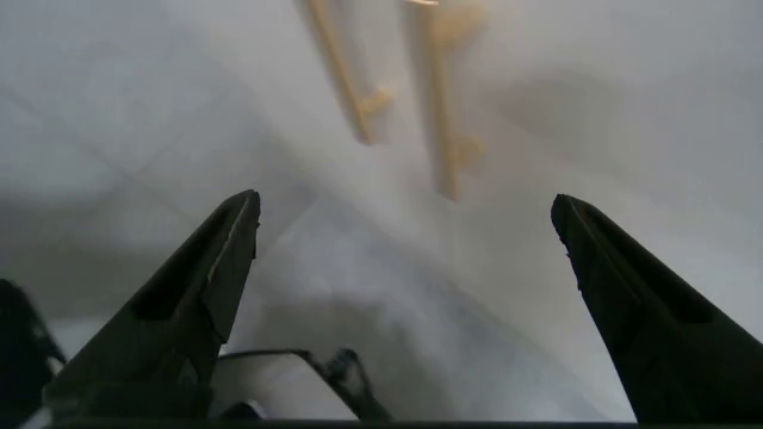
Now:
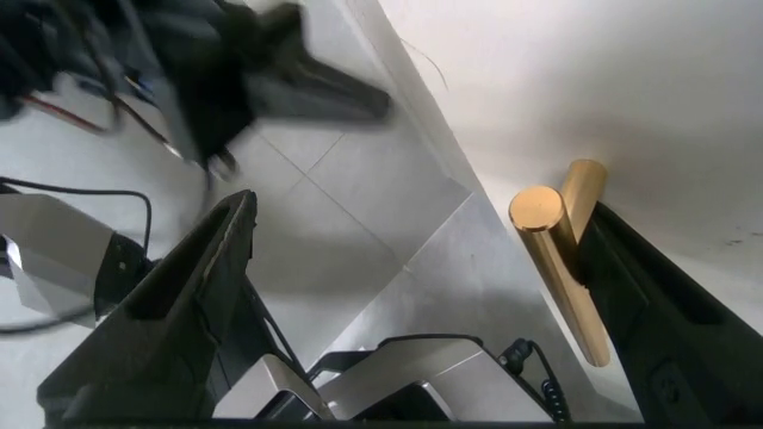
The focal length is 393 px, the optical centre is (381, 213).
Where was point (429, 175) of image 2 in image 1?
[271, 183]
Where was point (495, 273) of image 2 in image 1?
[341, 273]
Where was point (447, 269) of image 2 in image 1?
[297, 271]
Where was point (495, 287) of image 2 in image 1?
[341, 286]
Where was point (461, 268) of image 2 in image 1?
[311, 270]
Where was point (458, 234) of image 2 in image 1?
[306, 237]
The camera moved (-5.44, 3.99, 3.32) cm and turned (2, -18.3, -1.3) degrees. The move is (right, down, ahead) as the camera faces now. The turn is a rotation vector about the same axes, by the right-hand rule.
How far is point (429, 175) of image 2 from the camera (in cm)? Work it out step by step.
Same point in image 1: (271, 183)
Lens distortion: small
Corrected for the turn = (271, 183) rotated by (-2, 18.3, 1.3) degrees = (400, 197)
Disparity in x = 400 - 429 = -29 px
Pixels from centre = 400 - 381 = 19 px
Depth = (focal length * move right - pixels from centre * move ahead) / disparity = (393 * (-5.44) - 19 * 3.32) / (-29) = (-2137.92 - 63.08) / (-29) = -2201 / (-29) = 75.9 cm
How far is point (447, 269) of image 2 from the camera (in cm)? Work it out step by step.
Same point in image 1: (297, 271)
Lens distortion: small
Corrected for the turn = (297, 271) rotated by (-2, 18.3, 1.3) degrees = (422, 284)
Disparity in x = 422 - 447 = -25 px
Pixels from centre = 422 - 381 = 41 px
Depth = (focal length * move right - pixels from centre * move ahead) / disparity = (393 * (-5.44) - 41 * 3.32) / (-25) = (-2137.92 - 136.12) / (-25) = -2274.04 / (-25) = 91.0 cm
